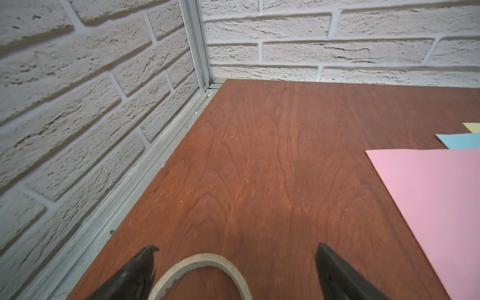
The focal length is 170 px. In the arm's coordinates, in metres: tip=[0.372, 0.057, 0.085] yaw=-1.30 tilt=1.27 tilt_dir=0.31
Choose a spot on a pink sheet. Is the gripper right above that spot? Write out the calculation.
Pink sheet: at (430, 180)
Where the gripper would land: (245, 281)
Error right in the image ≈ 0.217 m
Error up in the image ≈ 0.087 m
Image right, in the arm's axes = (cos(yaw), sin(yaw)) = (cos(-1.30), sin(-1.30)) = (0.267, -0.964)
Image up, in the arm's axes = (-sin(yaw), cos(yaw)) = (0.964, 0.267)
Move = error right × image right + error up × image up = 0.217 × (0.267, -0.964) + 0.087 × (0.964, 0.267) = (0.142, -0.186) m
New position = tip + move = (0.372, 0.057) + (0.142, -0.186) = (0.514, -0.129) m
Distance to move = √(0.142² + (-0.186)²) = 0.234 m
Lined up (within 0.02 m)? 0.234 ≥ 0.02, so no
